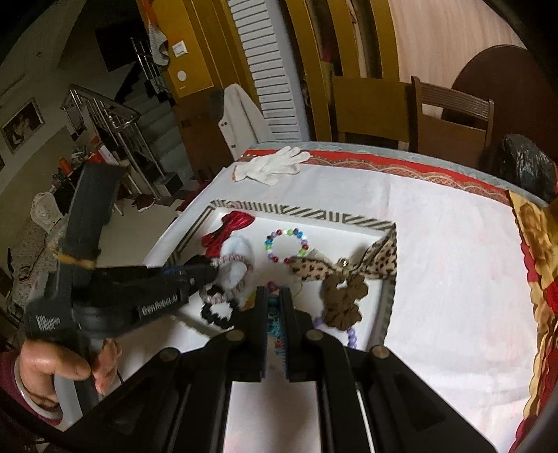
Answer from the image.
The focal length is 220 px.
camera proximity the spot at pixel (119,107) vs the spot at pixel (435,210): The spot at pixel (435,210).
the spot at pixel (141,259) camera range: 61.5 in.
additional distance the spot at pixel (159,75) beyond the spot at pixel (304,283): 82.5 in.
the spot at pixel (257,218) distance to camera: 15.2 in.
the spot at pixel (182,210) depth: 41.7 in.
